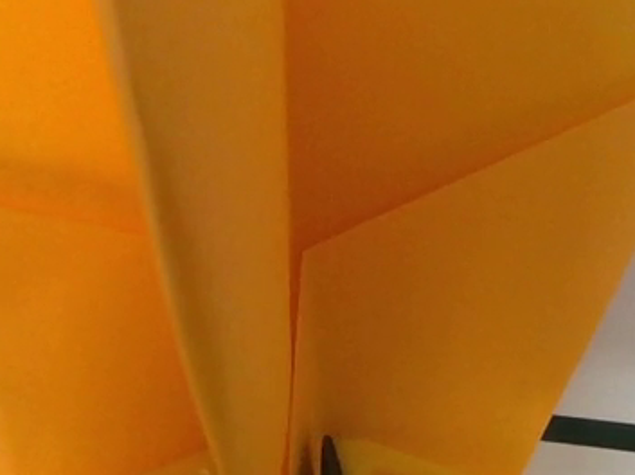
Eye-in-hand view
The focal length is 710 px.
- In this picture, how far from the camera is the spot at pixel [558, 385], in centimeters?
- About 9 centimeters.
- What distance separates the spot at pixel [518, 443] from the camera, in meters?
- About 0.09 meters.
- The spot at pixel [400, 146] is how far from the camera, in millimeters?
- About 82 millimeters.
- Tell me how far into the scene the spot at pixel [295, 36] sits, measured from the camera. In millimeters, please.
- About 77 millimeters.
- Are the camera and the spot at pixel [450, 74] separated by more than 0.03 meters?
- Yep.
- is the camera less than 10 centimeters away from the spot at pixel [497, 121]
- Yep.
